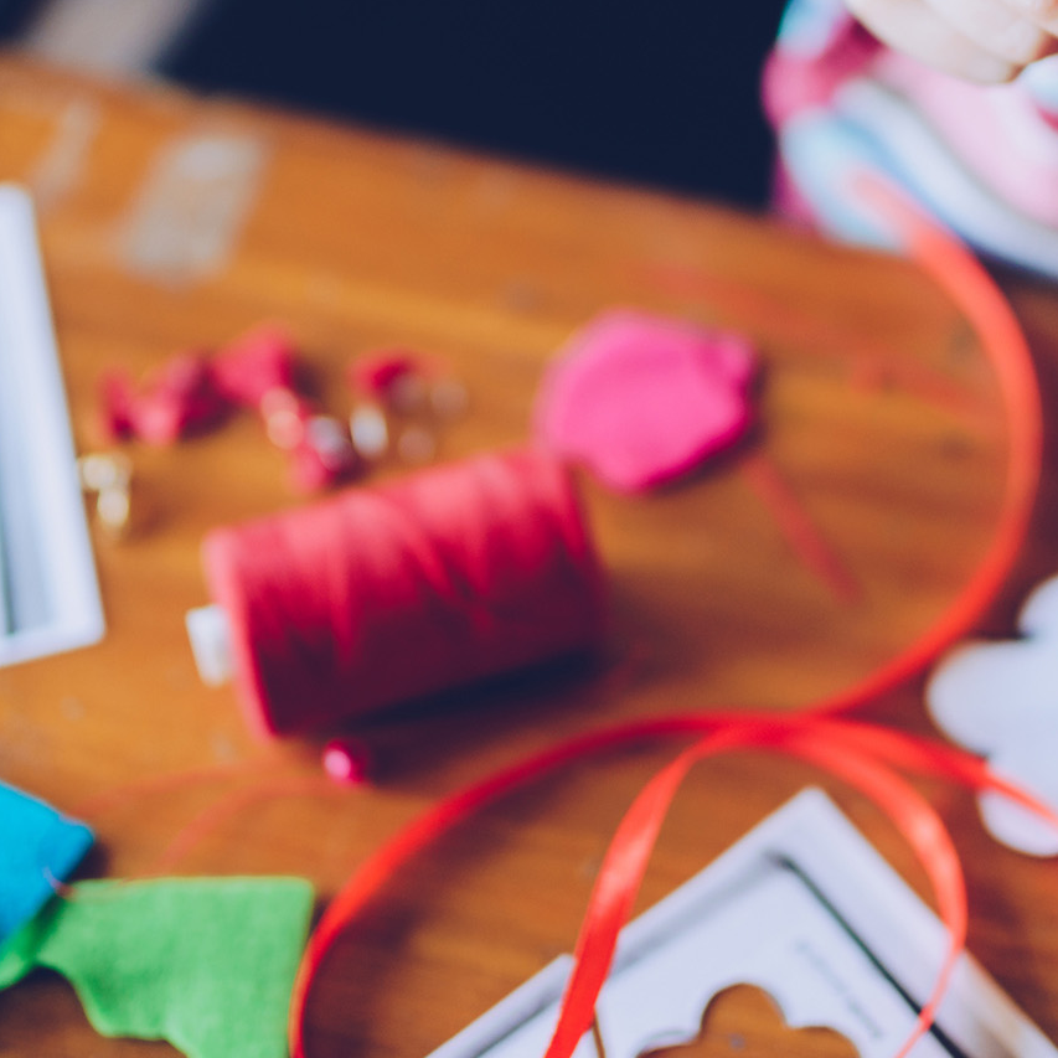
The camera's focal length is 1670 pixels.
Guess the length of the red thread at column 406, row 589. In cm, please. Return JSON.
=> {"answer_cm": 6.4}
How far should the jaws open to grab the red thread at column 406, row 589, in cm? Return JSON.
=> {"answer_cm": 3.6}
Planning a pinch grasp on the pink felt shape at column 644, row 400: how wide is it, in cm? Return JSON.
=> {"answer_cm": 4.4}
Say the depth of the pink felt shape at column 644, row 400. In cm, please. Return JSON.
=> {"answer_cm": 32.4}
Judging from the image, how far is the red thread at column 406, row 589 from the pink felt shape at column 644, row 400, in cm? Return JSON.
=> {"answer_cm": 6.4}
